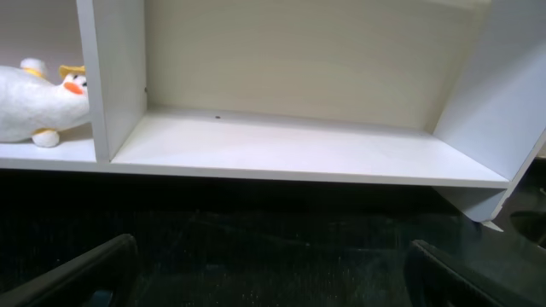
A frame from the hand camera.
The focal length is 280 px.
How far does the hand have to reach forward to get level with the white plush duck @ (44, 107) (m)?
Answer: 0.205 meters
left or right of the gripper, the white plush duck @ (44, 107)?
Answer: left
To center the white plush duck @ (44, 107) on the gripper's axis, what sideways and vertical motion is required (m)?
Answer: 0.244 meters left and 0.020 meters down
